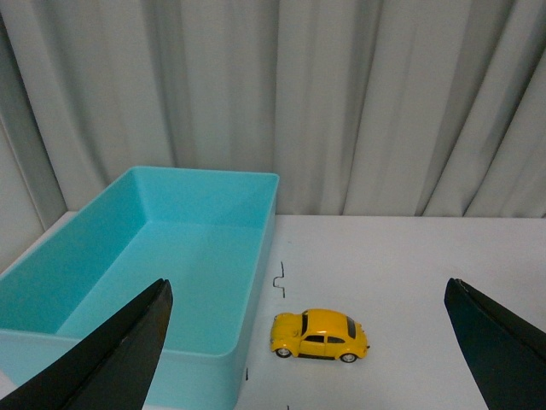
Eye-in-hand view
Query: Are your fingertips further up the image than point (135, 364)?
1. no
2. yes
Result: 2.
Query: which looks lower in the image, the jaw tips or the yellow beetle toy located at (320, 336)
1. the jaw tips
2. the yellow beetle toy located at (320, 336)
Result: 2.
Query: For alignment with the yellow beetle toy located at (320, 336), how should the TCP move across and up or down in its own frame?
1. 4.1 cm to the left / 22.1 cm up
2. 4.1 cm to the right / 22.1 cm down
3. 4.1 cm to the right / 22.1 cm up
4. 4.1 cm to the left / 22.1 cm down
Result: 2.
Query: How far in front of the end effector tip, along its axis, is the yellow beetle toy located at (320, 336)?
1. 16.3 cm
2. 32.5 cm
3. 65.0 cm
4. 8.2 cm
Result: 1.
